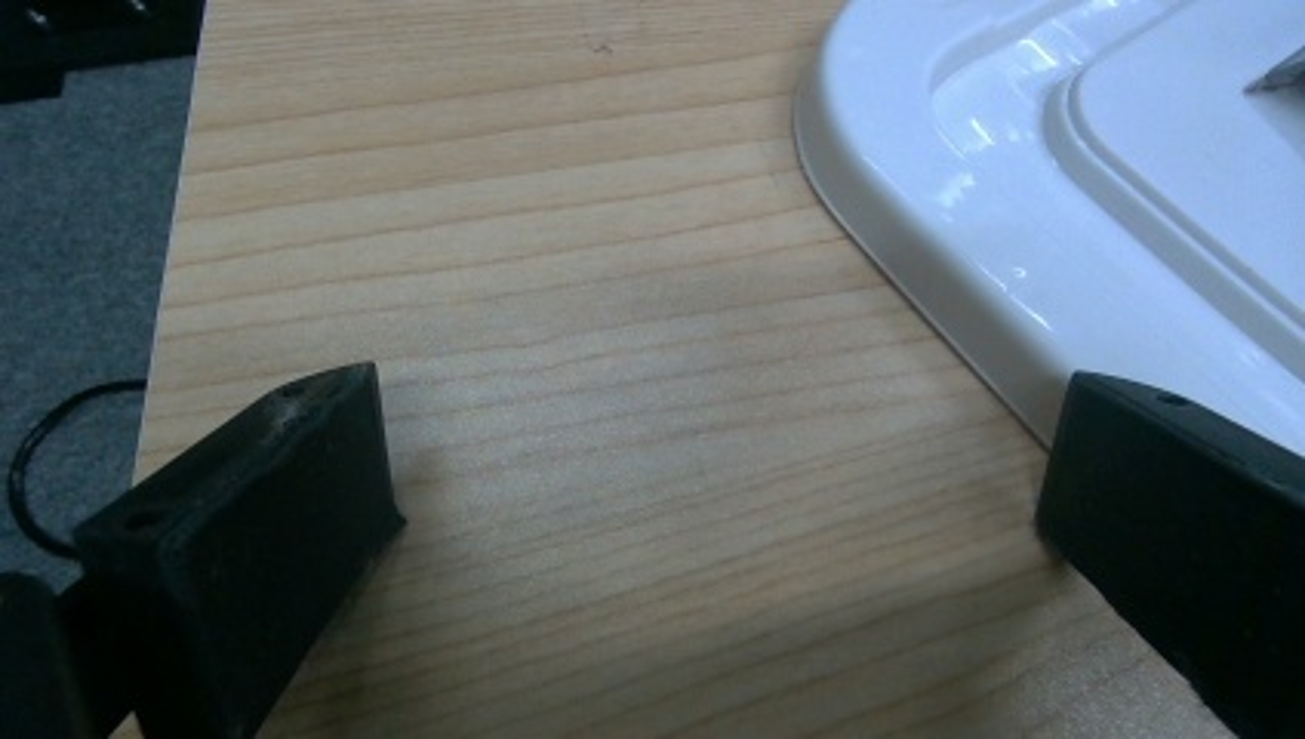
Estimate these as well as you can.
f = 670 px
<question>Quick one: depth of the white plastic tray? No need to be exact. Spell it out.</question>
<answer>one hundred seventeen millimetres</answer>
